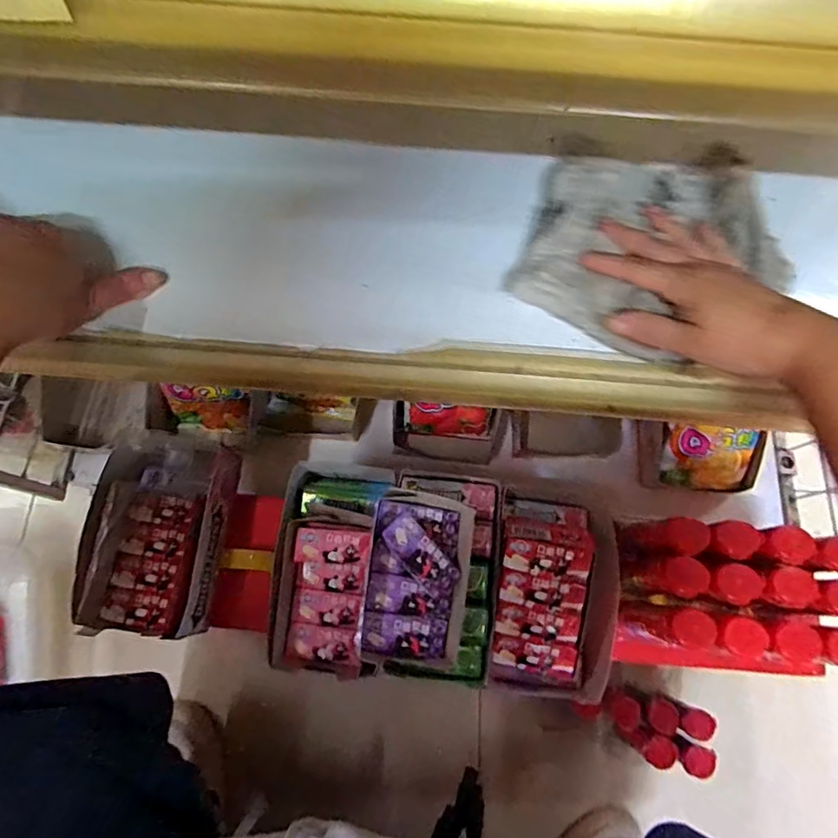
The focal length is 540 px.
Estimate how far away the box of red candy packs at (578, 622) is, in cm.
44.6
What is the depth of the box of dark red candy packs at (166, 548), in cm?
46.6
